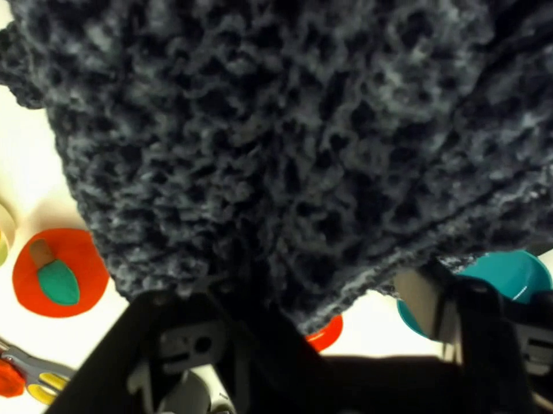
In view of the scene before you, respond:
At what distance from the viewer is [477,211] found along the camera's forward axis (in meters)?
0.112

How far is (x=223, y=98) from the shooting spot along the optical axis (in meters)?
0.131

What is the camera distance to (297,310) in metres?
0.127

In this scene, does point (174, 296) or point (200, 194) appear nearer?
point (174, 296)

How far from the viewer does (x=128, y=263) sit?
0.160 metres

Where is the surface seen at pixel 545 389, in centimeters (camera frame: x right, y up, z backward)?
(7.2, -4.9, -11.9)

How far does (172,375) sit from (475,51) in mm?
109

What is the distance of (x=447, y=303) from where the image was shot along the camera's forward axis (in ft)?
0.417

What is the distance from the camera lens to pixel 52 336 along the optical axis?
0.474 metres

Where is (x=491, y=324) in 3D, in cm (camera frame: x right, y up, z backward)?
(4.9, -2.7, -10.2)

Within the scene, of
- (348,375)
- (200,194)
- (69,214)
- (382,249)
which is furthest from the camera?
(69,214)

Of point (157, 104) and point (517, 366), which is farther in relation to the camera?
point (157, 104)

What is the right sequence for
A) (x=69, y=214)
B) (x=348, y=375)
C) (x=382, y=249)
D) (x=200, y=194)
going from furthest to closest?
1. (x=69, y=214)
2. (x=200, y=194)
3. (x=382, y=249)
4. (x=348, y=375)

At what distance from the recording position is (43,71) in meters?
0.129

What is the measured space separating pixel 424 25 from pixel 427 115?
19mm

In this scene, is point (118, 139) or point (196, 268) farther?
point (196, 268)

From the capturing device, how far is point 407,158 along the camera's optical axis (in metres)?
0.103

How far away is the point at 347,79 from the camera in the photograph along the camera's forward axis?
10.1 centimetres

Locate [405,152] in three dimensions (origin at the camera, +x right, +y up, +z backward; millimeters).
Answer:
(30, 13, -102)

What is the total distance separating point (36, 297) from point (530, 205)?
1.142 ft

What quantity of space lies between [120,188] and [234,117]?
4.8cm

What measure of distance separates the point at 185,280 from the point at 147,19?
96mm

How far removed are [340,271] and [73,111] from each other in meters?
0.096
